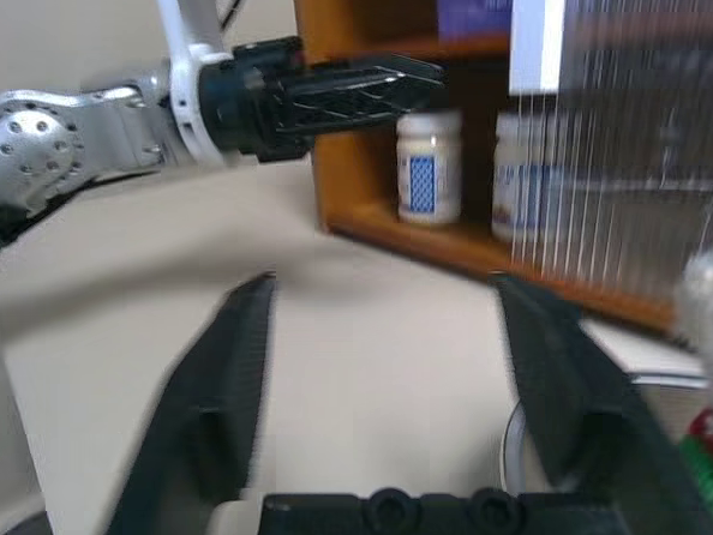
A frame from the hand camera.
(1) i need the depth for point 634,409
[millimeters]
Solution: 68
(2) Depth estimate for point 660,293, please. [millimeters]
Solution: 252
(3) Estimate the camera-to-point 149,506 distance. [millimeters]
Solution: 60
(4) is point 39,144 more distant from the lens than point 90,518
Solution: yes
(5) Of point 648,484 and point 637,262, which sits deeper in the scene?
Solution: point 637,262
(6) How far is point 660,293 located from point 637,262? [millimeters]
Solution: 20
